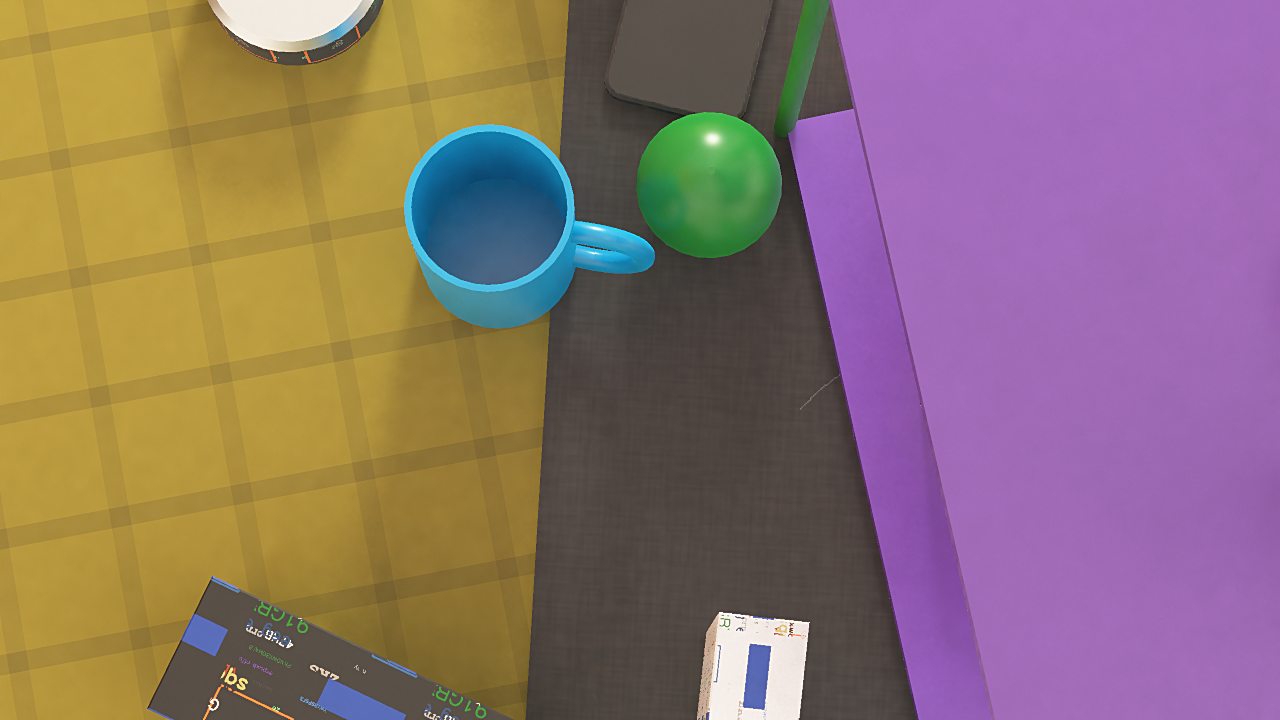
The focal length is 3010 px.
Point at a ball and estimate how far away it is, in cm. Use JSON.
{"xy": [709, 185], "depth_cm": 134.4}
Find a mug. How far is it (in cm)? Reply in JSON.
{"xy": [505, 227], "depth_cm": 140.4}
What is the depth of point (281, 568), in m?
1.387
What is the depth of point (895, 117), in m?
1.132
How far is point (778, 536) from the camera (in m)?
1.389
